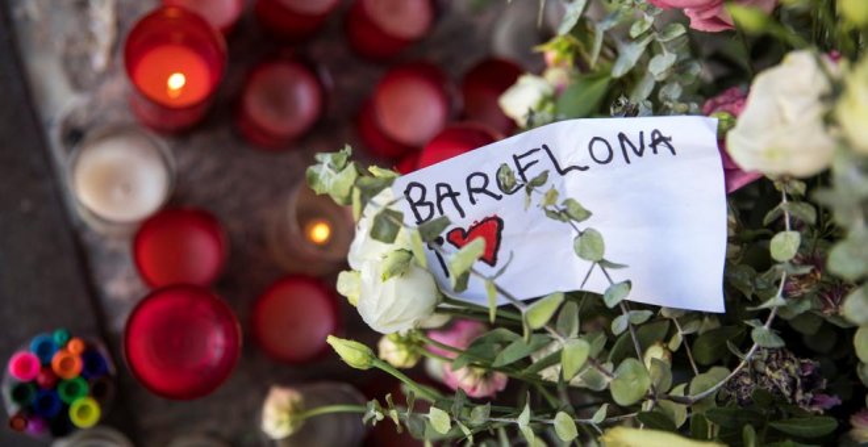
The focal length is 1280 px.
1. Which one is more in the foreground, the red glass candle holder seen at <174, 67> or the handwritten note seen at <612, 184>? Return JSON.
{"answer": "handwritten note"}
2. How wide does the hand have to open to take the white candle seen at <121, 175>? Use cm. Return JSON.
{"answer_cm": 6.5}
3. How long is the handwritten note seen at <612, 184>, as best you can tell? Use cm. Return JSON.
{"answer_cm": 16.3}
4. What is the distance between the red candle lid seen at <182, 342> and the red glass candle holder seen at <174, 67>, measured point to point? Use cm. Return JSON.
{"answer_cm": 18.4}
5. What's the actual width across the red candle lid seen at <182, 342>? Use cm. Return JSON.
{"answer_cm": 7.2}
